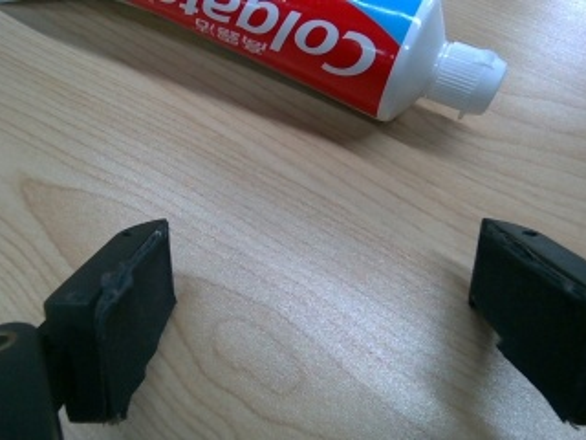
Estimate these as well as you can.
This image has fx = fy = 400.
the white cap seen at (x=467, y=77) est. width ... 2 centimeters.
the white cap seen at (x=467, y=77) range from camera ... 11 centimeters.
